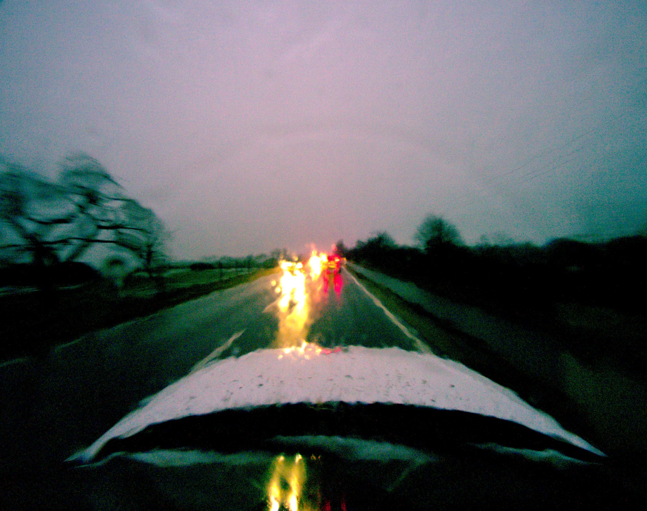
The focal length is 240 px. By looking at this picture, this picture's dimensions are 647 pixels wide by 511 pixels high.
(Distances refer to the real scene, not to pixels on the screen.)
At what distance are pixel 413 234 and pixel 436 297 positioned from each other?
55.3ft

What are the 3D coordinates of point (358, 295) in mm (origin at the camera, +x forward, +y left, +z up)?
(9056, -1137, -1526)

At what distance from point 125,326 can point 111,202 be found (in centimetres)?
1120

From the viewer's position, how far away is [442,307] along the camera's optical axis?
757cm

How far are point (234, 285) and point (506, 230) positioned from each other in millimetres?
14685

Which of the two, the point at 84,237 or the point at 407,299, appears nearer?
the point at 407,299

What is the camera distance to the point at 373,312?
20.8 feet

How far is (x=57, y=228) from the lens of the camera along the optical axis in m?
14.2

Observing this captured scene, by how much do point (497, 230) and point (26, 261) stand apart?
21108 mm

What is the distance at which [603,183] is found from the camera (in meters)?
5.61

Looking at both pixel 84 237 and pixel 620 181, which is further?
pixel 84 237

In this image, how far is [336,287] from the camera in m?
20.9

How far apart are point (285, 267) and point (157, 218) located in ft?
42.4

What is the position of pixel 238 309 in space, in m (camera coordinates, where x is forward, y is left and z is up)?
(7.42, 2.75, -1.67)

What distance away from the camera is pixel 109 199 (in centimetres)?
1350

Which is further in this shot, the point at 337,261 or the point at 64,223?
the point at 337,261

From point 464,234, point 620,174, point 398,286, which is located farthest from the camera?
point 464,234

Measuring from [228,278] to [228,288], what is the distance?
9.89m

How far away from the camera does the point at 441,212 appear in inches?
972

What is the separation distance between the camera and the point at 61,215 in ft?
51.4

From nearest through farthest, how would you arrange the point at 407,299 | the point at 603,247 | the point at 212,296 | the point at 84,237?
the point at 603,247, the point at 407,299, the point at 212,296, the point at 84,237

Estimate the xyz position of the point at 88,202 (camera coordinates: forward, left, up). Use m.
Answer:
(13.18, 13.04, 2.74)

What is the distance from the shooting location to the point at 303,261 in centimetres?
2559
